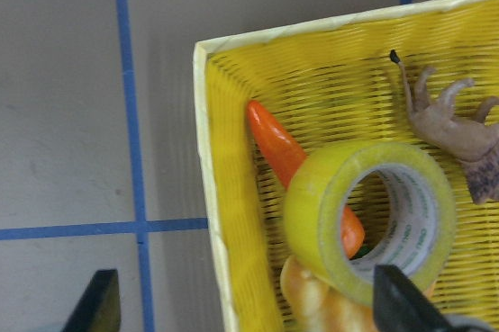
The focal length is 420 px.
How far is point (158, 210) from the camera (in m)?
0.37
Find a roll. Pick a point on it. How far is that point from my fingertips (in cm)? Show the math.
Where the fingertips would meet: pixel (243, 276), depth ≈ 16.0 cm
Roll: pixel (415, 243), depth ≈ 30.5 cm
Ahead = object depth − fingertip depth = 30.5 − 16.0 = 14.5 cm
Right of the fingertips ≈ 13.6 cm
Down from the fingertips ≈ 2.8 cm
Distance = √(ahead² + right² + down²) = √(14.5² + 13.6² + 2.8²) = 20.1 cm
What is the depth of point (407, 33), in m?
0.31
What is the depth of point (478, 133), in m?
0.31
